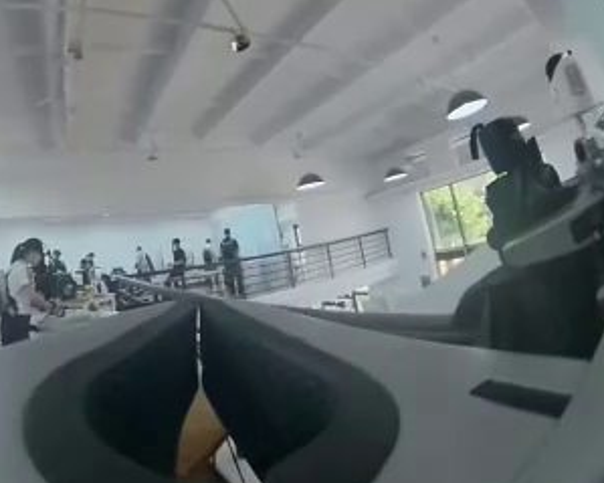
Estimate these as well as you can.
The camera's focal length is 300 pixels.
So how far away from us is the point at (261,253) in this picture? The camera sees the point at (261,253) at a depth of 19.8 feet.
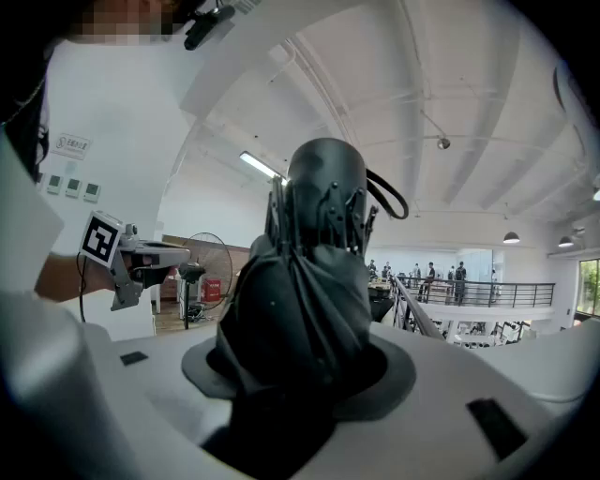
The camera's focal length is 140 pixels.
So how far away from us is the point at (300,131) in this picture? The camera sees the point at (300,131) at a depth of 6.6 feet.
